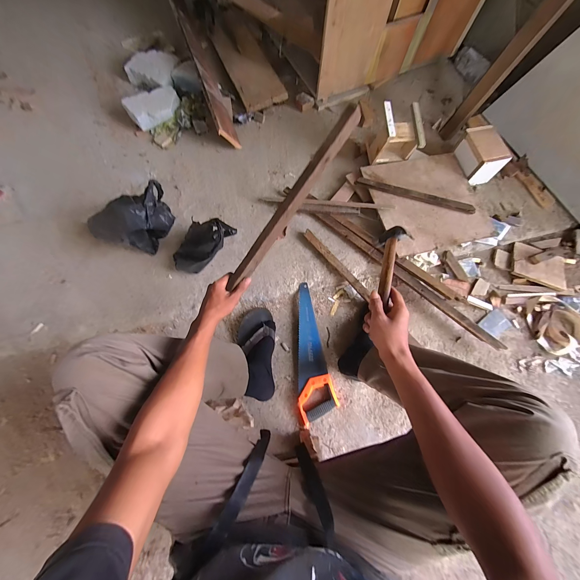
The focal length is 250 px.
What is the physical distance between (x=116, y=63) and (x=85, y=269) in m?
1.030

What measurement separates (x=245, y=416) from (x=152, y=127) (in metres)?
1.159

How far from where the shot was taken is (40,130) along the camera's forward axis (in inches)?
41.65

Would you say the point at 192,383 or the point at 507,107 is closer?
the point at 192,383

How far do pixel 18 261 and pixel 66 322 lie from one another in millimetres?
303

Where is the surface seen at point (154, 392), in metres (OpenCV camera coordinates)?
(-0.207, 0.157, 0.384)

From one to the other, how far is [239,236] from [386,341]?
664 mm

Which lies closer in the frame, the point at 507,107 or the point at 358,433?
the point at 358,433

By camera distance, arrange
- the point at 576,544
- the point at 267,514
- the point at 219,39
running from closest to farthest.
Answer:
the point at 267,514
the point at 576,544
the point at 219,39

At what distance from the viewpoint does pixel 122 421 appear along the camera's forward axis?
38.0cm

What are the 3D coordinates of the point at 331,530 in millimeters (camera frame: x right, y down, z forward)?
(60, 345, 359)

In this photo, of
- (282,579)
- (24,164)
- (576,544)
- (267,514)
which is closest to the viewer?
(282,579)

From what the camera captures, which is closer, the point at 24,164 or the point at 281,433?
the point at 281,433

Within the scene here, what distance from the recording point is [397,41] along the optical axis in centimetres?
102.3

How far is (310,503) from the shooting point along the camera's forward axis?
0.390 m

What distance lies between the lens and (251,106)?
1.040 meters

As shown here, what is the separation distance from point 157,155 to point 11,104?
28.75 inches

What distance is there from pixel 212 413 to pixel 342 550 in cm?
29.5

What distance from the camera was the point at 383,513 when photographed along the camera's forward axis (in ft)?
1.263

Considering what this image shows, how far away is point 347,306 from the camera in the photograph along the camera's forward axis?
87.0 cm

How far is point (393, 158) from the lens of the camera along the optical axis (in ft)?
3.174

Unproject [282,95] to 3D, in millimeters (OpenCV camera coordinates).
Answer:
(-31, -830, 1067)

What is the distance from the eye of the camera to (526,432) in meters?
0.338
